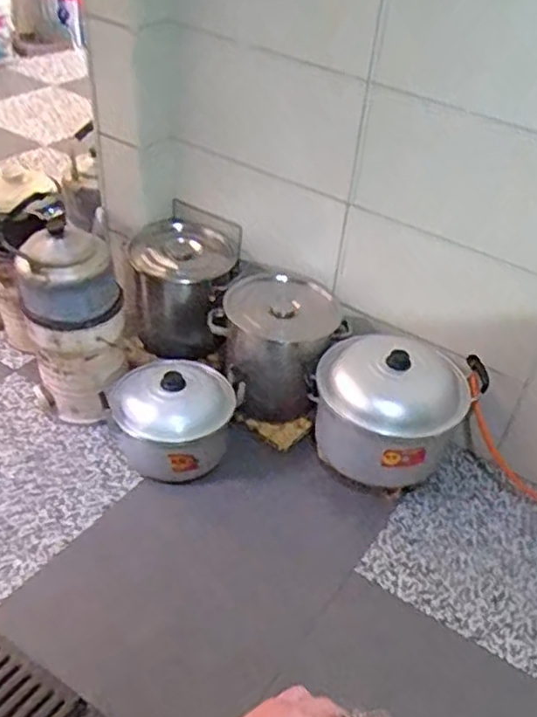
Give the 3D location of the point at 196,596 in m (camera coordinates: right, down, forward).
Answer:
(-0.167, 0.554, 1.533)

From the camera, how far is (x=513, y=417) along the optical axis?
1811 mm

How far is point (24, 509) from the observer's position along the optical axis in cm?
165.8

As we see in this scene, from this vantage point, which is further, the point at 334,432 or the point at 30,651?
the point at 334,432

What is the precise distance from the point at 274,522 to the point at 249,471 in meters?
0.176

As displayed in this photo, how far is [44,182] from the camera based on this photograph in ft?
6.766

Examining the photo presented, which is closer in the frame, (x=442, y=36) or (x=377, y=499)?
(x=442, y=36)

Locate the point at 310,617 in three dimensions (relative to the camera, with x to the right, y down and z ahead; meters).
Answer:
(0.097, 0.601, 1.509)

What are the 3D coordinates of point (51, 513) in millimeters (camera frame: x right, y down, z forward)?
(-533, 383, 1658)

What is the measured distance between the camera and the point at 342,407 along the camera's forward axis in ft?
5.399

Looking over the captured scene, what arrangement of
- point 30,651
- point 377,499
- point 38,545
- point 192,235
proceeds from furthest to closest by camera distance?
point 192,235 > point 377,499 > point 38,545 > point 30,651

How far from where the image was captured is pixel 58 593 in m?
1.463

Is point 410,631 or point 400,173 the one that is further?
point 400,173

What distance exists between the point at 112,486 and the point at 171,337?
1.619ft

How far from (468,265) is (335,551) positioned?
889 millimetres

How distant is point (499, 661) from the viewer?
4.645ft

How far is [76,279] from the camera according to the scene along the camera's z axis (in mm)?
1651

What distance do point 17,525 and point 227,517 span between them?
1.648ft

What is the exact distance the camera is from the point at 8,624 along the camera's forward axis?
55.93 inches

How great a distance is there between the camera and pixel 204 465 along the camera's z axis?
1.758 m

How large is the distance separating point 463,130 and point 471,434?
80.8 cm

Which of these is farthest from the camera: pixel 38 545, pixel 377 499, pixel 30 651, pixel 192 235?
pixel 192 235

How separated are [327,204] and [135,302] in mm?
638
